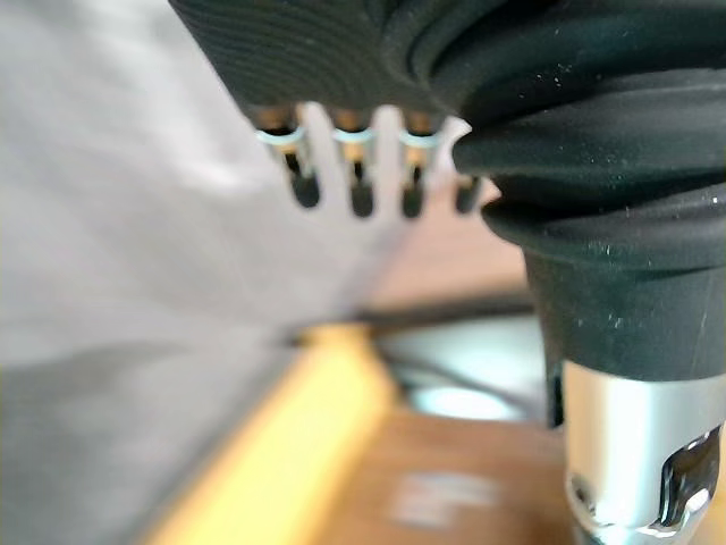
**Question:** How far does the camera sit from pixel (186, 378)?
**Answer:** 20.0 inches.

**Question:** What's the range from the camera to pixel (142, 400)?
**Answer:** 18.4 inches.

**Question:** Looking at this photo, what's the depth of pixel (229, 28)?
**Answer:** 2.4 inches.

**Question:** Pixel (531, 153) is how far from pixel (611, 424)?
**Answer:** 1.9 inches.

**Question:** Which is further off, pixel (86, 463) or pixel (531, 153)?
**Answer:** Pixel (86, 463).

